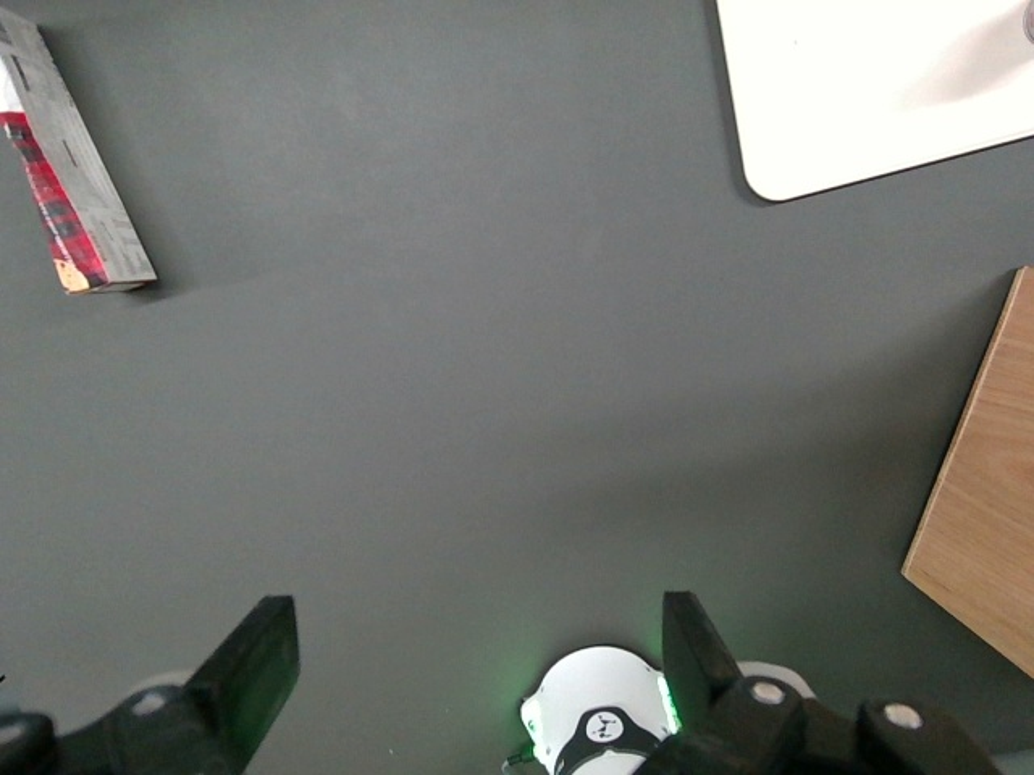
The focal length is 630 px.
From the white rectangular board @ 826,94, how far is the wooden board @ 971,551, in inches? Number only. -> 18.3
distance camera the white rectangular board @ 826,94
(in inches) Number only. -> 22.9
